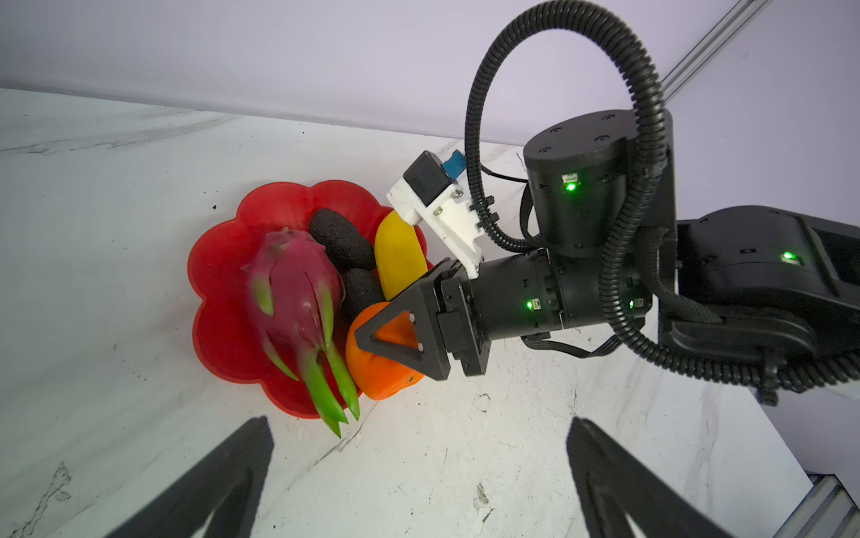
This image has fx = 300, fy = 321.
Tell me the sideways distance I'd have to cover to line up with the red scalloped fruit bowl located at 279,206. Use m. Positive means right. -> -0.167
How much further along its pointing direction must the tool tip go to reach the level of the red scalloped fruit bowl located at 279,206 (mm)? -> 288
